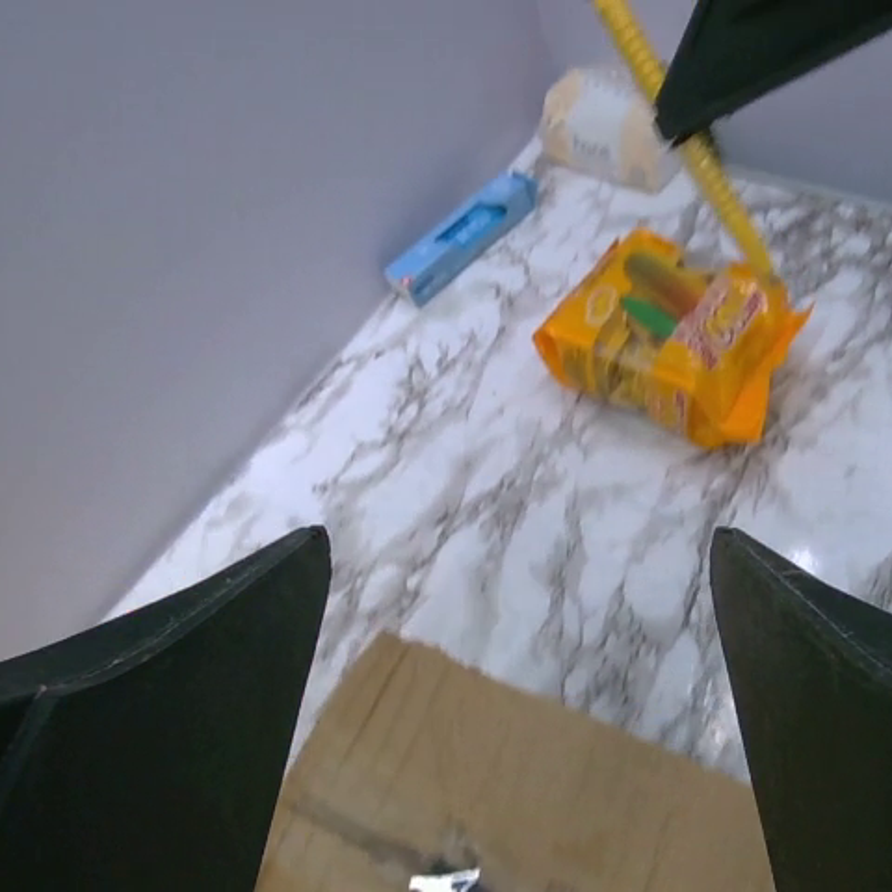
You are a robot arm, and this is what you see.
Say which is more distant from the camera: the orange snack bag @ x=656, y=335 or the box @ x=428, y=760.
the orange snack bag

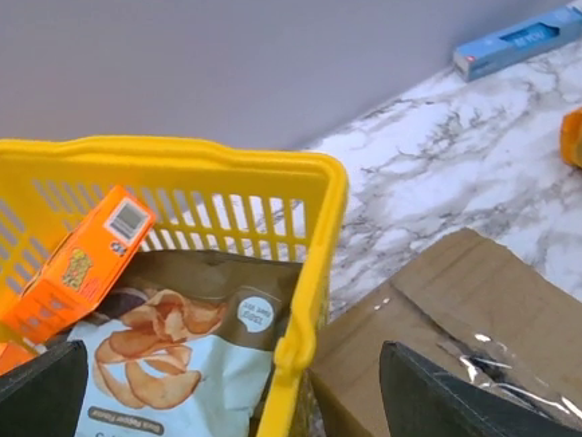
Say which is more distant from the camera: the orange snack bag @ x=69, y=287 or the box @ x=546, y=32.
the box

